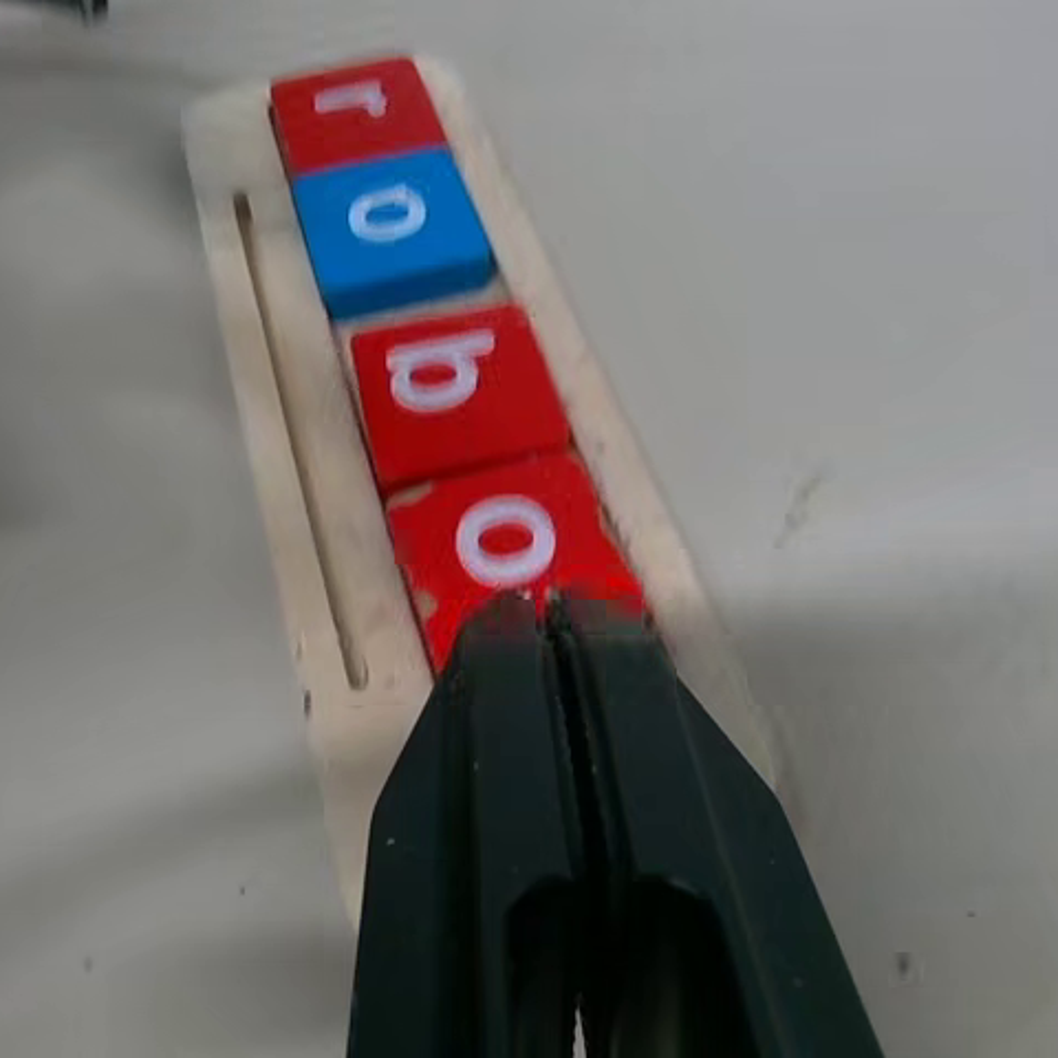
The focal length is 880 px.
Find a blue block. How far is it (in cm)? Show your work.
Pixel: (393, 232)
Endpoints: (310, 251), (474, 210)
Apparent span = sqrt((474 - 310)^2 + (251 - 210)^2) = 169 px
Actual span: about 3.1 cm
Distance from the camera = focal length * actual span / apparent span = 880 * 3.1 / 169 = 16.1 cm
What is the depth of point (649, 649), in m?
0.078
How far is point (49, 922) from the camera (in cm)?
11.3
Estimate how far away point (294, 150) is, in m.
0.170
